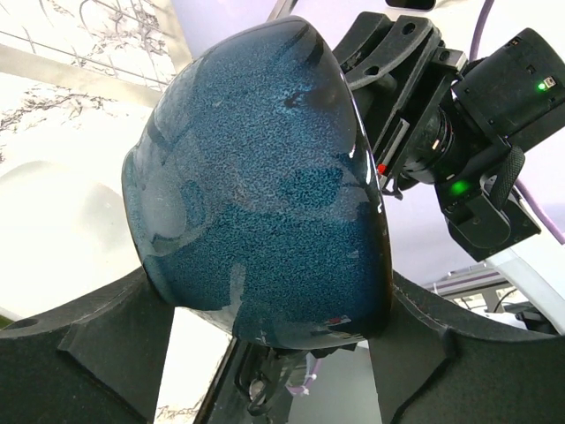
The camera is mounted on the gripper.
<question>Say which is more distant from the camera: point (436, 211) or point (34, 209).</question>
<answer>point (436, 211)</answer>
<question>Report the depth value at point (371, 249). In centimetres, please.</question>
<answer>8.4</answer>
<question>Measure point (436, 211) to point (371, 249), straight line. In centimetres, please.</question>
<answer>63.5</answer>
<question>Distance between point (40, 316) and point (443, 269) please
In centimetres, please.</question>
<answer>76.1</answer>
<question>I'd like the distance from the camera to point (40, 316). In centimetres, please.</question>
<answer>8.1</answer>
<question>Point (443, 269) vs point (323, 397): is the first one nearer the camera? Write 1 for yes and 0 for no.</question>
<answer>0</answer>
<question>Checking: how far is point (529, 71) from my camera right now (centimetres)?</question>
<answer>22.9</answer>
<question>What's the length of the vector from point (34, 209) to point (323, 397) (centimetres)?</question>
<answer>48.5</answer>
